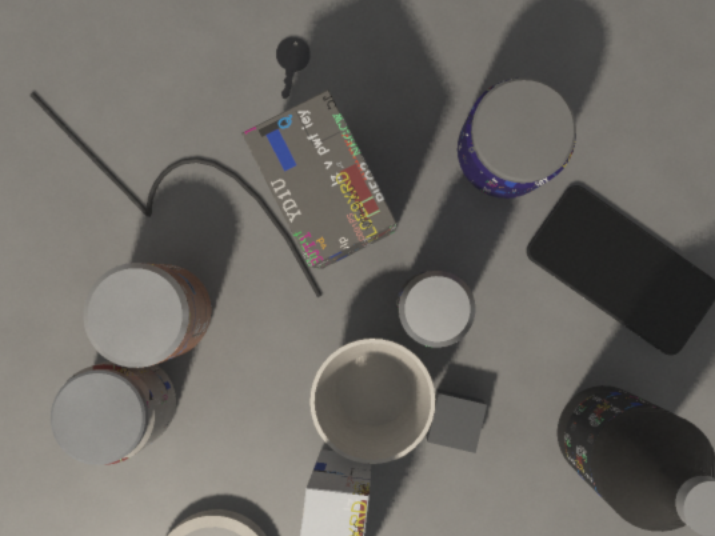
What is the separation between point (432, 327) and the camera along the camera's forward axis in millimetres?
772

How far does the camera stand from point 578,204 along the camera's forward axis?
0.90 m

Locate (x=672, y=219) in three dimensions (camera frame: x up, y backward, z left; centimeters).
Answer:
(3.9, -90.1, -25.5)

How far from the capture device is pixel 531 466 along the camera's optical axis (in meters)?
0.90

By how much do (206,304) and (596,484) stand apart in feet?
1.08

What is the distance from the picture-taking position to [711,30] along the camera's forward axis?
2.959 feet

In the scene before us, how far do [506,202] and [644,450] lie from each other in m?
0.28

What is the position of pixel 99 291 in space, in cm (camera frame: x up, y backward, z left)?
(-1.6, -80.2, 18.0)

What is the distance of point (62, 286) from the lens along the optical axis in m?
0.91

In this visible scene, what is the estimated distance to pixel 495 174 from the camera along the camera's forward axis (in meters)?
0.79

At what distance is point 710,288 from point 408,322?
0.28 meters

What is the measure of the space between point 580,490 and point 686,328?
0.508 feet

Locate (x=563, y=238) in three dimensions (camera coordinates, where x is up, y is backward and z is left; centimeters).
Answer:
(2.4, -89.5, -16.5)

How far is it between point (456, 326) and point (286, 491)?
23.1 cm

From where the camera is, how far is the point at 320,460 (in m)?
0.85

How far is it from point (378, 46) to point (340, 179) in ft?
0.66

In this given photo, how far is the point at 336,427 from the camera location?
85.7 cm

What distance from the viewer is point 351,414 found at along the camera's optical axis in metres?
0.90
